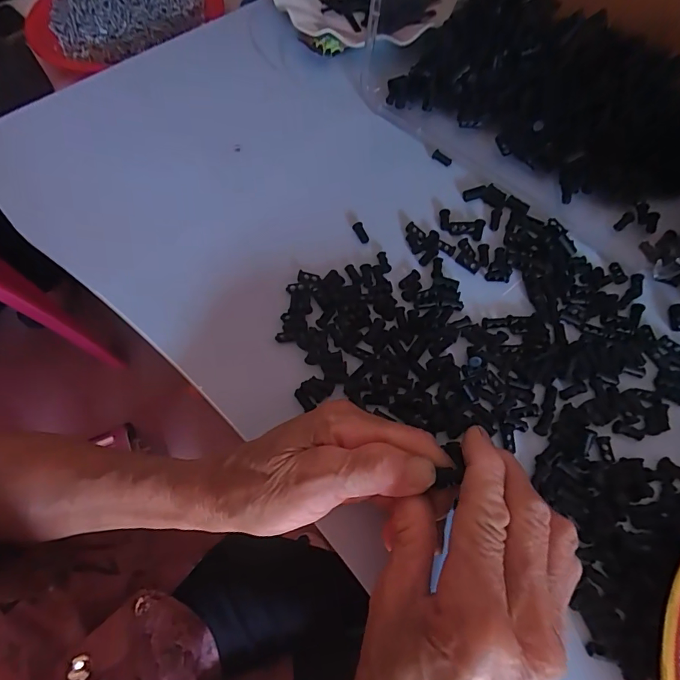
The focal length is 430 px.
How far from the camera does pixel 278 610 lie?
1.167 ft

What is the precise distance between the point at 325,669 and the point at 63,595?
205 millimetres

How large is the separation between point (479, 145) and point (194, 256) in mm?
395

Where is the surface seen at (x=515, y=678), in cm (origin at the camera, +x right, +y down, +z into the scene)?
(5.9, 11.4, 14.5)

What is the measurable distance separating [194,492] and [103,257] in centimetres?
47.0

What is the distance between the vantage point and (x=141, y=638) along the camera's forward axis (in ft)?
1.02

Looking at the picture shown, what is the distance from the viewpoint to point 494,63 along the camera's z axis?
37.1cm

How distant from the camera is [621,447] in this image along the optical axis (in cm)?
25.9

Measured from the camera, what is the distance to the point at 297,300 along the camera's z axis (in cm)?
30.3

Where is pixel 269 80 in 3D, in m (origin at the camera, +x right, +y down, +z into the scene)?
(-0.067, -0.245, 0.409)

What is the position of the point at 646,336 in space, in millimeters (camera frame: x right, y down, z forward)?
(206, -2, 290)

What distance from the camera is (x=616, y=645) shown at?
8.43 inches

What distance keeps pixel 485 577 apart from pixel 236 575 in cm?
27.5

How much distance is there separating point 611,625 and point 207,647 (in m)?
0.28

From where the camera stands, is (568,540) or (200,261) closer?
(568,540)

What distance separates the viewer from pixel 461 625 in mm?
146

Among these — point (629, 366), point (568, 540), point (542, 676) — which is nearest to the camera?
point (542, 676)

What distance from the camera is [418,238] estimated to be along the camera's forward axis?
12.78 inches

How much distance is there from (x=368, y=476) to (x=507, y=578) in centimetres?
6.4

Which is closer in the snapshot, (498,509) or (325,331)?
(498,509)

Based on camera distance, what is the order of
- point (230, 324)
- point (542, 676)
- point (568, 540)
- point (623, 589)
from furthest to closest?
point (230, 324) > point (623, 589) > point (568, 540) > point (542, 676)

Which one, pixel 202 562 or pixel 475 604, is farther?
pixel 202 562

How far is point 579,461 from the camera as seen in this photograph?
9.83 inches
